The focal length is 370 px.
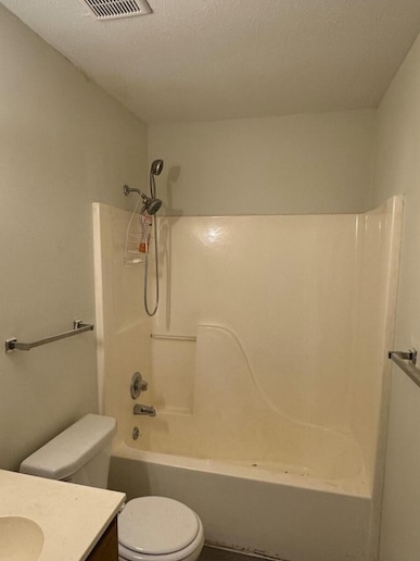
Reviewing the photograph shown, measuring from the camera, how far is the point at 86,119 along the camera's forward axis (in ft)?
5.97

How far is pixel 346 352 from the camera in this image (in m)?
2.39

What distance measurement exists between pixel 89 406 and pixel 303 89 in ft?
6.54

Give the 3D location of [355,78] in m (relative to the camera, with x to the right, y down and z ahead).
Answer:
(0.71, -0.99, 1.91)

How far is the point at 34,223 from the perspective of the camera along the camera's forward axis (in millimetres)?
1466

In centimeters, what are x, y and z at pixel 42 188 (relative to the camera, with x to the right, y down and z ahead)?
(-69, -37, 151)

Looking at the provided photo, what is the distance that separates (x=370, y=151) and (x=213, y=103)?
3.26 feet

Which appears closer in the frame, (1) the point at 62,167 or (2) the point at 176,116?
(1) the point at 62,167

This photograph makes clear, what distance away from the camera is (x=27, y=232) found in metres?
1.43

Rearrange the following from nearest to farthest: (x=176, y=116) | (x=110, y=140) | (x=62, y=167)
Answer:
1. (x=62, y=167)
2. (x=110, y=140)
3. (x=176, y=116)

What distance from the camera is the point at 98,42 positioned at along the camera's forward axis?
154 cm

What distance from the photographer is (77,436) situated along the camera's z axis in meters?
1.54

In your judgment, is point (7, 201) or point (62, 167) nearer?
point (7, 201)

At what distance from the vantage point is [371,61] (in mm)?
1727

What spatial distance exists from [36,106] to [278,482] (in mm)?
2008

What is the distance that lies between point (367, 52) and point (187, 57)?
771mm

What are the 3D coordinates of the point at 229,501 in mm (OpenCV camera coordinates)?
(97, 1150, 1883)

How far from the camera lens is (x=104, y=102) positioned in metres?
2.00

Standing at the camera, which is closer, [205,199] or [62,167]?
[62,167]

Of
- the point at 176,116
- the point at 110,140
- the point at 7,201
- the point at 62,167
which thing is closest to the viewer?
the point at 7,201

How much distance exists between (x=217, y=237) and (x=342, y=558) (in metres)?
1.92

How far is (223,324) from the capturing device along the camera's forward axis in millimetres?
2549

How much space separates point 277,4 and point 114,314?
159cm
